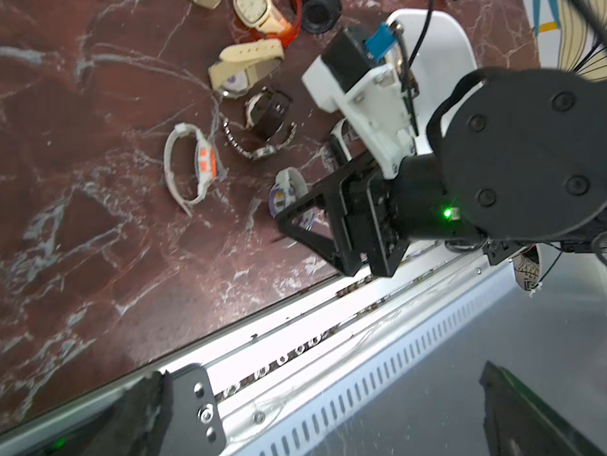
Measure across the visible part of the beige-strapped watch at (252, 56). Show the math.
Physical span ~ 7.4 cm
Edges: (214, 89), (274, 38)
Apparent span = sqrt((274 - 214)**2 + (89 - 38)**2) = 79 px
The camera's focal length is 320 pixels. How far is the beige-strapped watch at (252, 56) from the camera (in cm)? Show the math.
Distance = focal length * physical span / apparent span = 320 * 7.4 / 79 = 30.0 cm
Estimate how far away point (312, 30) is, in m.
0.381
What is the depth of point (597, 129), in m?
0.103
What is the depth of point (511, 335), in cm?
49.6
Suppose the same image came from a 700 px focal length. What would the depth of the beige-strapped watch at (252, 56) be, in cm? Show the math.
Distance = focal length * physical span / apparent span = 700 * 7.4 / 79 = 65.6 cm
